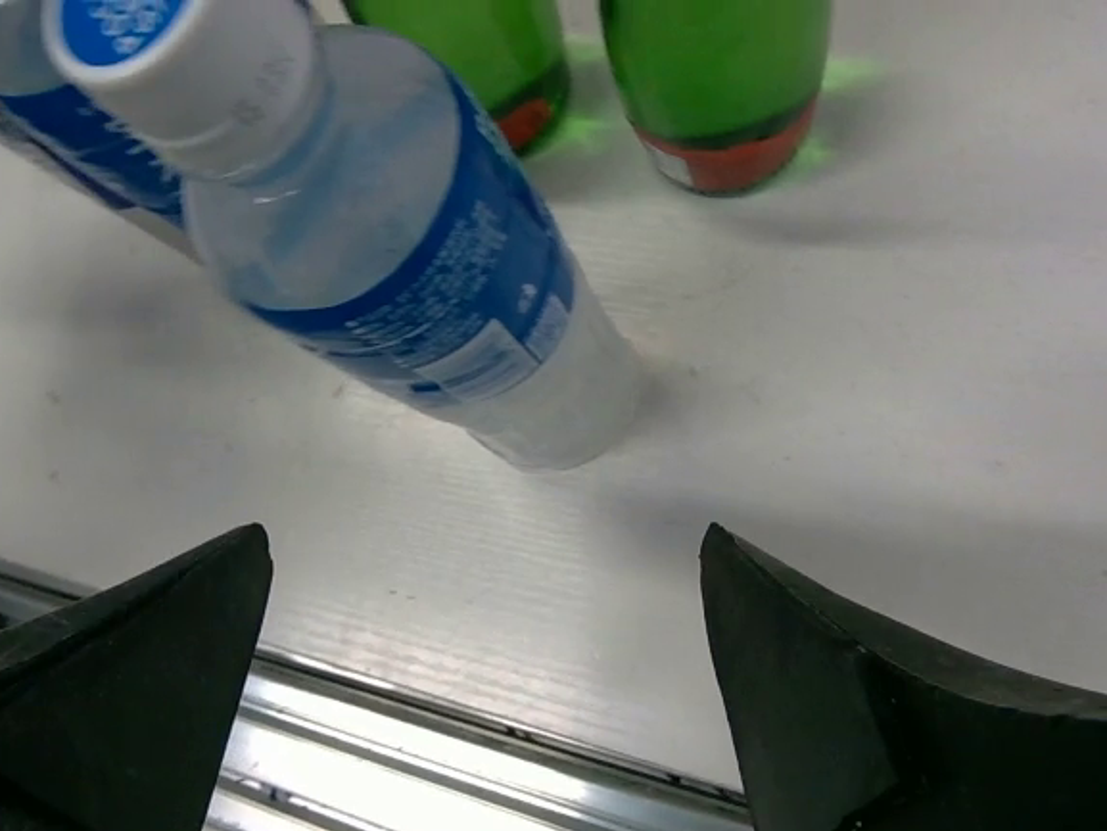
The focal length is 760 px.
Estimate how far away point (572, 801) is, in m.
0.261
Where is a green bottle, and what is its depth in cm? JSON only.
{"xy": [716, 75], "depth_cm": 21.4}
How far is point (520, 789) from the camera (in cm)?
26.7
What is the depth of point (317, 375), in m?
0.329
